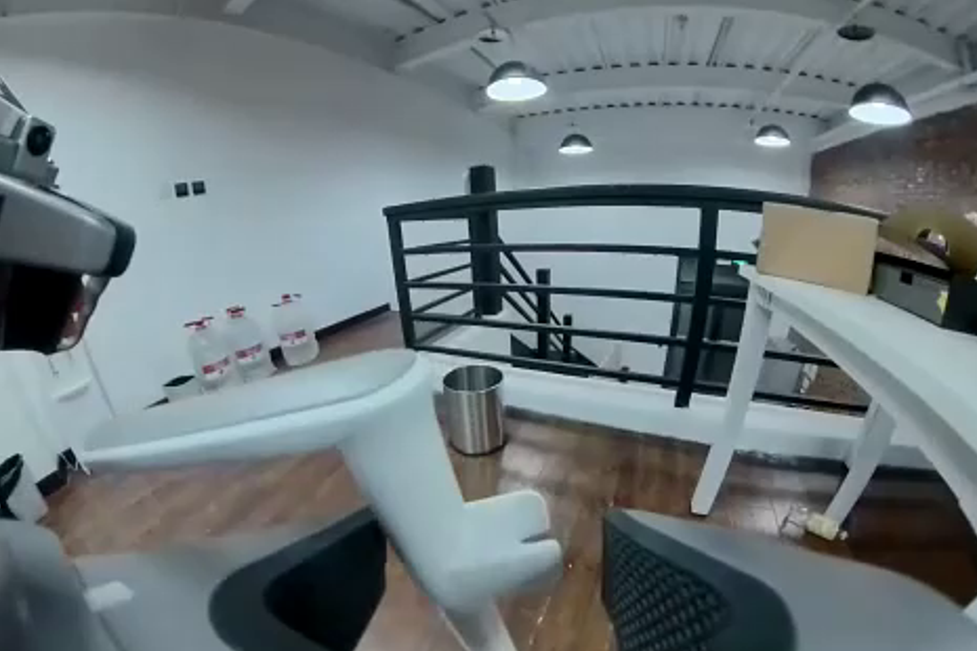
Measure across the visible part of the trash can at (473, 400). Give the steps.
True size ≈ 36.2 cm
Opposite edges: (473, 366), (473, 454)
Apparent size = 454 - 366 = 88 px
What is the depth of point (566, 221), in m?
6.028
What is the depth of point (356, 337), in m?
2.705
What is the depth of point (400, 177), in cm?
326.9
